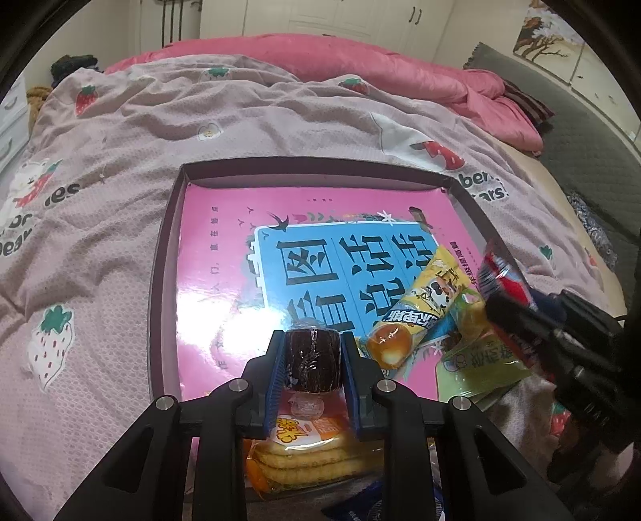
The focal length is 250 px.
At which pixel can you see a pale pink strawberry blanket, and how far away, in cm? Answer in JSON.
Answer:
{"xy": [120, 160], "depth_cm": 17.8}

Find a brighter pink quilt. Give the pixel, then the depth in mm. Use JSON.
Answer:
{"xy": [360, 64], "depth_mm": 446}

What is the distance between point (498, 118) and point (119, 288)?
1298mm

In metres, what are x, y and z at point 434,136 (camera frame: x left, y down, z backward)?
(-0.212, -0.247, -0.356)

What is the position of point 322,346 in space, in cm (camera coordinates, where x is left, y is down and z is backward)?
(-0.3, 3.1, -10.5)

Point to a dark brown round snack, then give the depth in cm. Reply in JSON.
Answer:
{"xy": [311, 358], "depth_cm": 10.2}

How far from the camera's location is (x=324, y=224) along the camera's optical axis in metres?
0.200

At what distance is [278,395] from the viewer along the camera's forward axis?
89mm

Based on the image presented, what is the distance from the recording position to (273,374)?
0.087 m

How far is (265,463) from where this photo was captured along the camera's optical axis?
7.6cm

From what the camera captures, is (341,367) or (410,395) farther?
(341,367)

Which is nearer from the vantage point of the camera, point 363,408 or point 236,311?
point 363,408

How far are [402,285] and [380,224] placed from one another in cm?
6.3

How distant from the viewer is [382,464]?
0.081 metres

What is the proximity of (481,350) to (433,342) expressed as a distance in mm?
40

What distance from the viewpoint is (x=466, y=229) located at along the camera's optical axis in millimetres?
241

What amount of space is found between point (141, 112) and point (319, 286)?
1.000 ft

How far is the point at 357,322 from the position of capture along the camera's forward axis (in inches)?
6.21

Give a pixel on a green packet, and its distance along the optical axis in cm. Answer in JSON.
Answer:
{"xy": [480, 357], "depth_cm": 14.4}

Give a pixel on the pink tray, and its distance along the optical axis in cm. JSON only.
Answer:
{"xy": [168, 241], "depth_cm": 14.0}

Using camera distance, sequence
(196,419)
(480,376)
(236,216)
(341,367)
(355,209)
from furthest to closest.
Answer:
1. (355,209)
2. (236,216)
3. (480,376)
4. (341,367)
5. (196,419)

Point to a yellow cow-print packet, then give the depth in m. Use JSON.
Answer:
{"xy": [420, 305], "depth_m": 0.141}

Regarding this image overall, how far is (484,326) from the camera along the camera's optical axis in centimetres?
14.3
